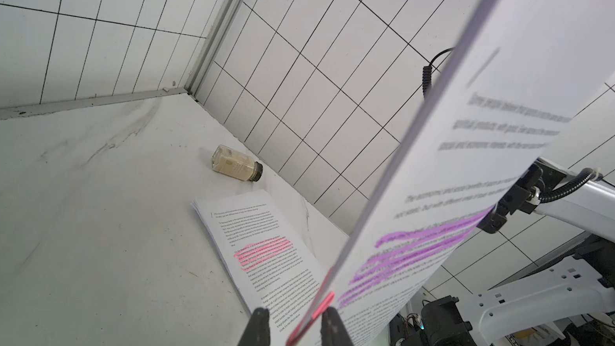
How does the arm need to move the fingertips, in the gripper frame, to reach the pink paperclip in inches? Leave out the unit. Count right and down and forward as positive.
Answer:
0.5, -0.3, 0.0
